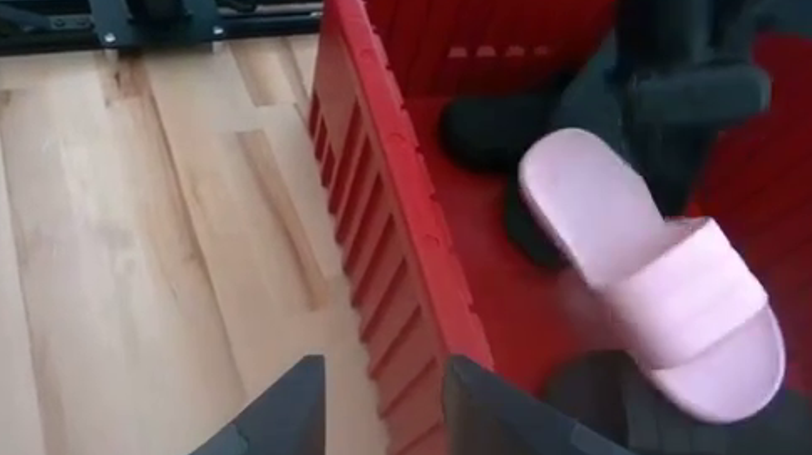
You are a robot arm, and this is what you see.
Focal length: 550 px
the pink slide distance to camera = 36.4 cm.
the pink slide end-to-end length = 24.4 cm.
